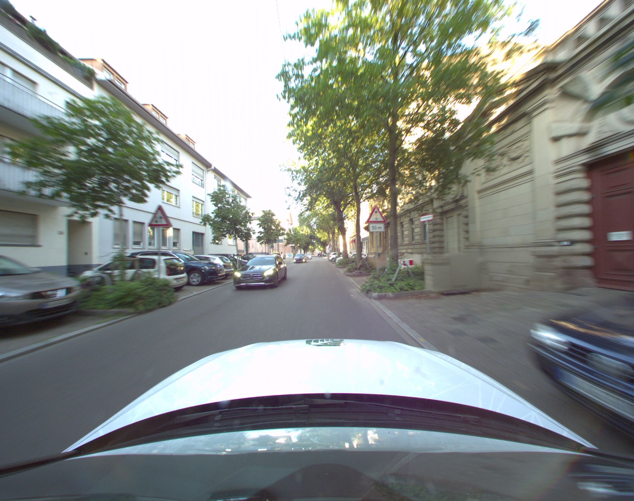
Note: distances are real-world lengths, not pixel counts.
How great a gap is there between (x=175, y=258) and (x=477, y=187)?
14.4m

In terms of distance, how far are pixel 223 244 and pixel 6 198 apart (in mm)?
19985

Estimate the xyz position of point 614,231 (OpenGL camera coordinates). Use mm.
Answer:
(8367, 497, -6764)

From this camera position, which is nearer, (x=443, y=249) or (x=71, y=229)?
(x=71, y=229)

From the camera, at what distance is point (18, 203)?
30.3 feet

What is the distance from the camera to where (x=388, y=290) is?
7.65 metres

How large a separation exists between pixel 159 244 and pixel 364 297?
53.7ft

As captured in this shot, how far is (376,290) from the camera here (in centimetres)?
773

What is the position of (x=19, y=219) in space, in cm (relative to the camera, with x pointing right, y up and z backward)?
(-1184, 116, -930)

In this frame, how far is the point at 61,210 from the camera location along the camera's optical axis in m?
10.8

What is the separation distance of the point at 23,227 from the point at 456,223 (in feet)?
68.1

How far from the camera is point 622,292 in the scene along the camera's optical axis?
242cm

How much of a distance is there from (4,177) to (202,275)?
697 centimetres

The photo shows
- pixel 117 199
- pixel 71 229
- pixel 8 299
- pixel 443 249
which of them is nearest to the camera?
pixel 8 299

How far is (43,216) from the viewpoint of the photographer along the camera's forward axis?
10.0 metres

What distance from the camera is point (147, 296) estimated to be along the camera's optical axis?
6832 millimetres

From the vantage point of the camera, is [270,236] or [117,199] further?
[270,236]

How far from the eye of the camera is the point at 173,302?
768cm

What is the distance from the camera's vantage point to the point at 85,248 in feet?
40.0

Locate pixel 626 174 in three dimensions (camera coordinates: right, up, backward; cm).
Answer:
(835, 201, -650)

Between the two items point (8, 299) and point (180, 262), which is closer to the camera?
point (8, 299)

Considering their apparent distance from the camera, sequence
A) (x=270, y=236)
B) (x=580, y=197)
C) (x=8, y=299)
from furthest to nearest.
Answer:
1. (x=270, y=236)
2. (x=580, y=197)
3. (x=8, y=299)

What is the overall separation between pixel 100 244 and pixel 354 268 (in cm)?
1447
